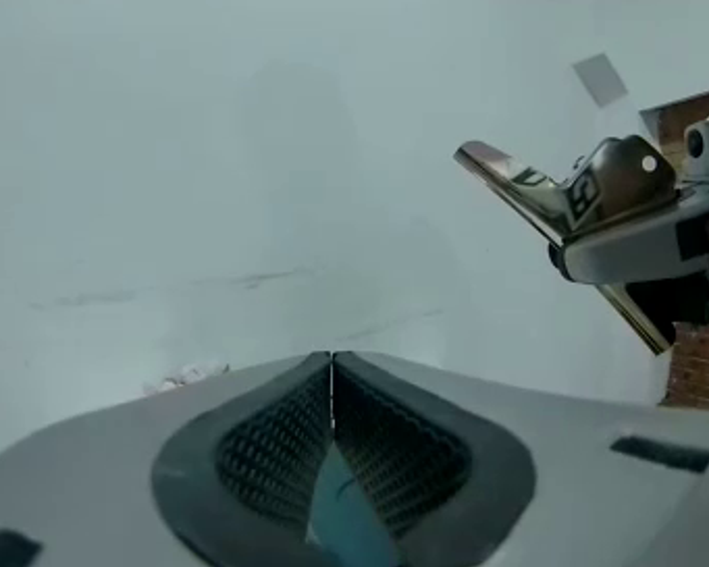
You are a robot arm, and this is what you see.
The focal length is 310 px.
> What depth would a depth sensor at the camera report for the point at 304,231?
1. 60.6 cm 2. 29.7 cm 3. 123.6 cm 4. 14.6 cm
1
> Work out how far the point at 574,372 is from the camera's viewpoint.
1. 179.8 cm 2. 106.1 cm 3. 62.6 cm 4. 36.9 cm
2
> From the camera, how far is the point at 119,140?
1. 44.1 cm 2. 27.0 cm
1
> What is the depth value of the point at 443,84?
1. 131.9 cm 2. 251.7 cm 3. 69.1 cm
3
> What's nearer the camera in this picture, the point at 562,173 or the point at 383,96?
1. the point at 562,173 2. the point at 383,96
2
